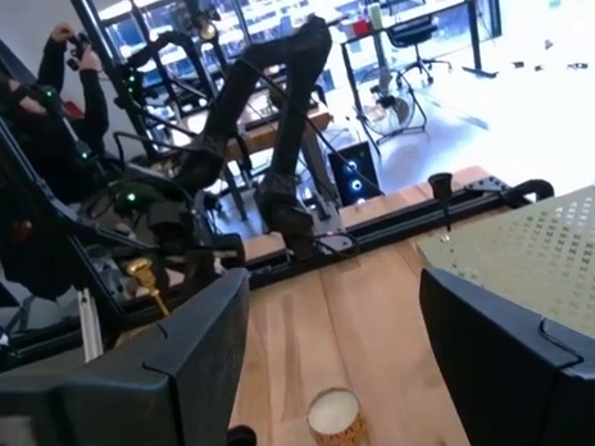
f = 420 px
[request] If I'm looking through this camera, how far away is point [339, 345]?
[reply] The camera is 56.3 cm from point [339, 345].
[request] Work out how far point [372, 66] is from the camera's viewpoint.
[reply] 409.9 cm.
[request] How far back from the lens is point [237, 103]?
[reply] Around 61.6 cm.
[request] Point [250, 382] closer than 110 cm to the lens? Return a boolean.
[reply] True
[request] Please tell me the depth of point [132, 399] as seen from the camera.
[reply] Around 4.9 cm.
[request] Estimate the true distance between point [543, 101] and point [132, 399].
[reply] Around 384.9 cm.
